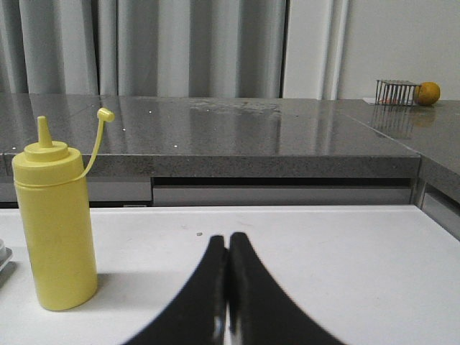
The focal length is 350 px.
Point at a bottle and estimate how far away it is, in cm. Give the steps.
Location: (54, 231)
Edge pixels: (46, 309), (62, 142)
Apparent size = √((62 − 46)² + (309 − 142)²) = 168 px
Actual size ≈ 17.7 cm
Depth = focal length × actual size / apparent size = 350 × 17.7 / 168 = 36.9 cm
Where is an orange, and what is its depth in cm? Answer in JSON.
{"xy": [429, 93], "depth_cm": 110.1}
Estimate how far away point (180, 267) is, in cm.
45.1
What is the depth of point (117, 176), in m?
0.58
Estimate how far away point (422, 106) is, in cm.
111.6
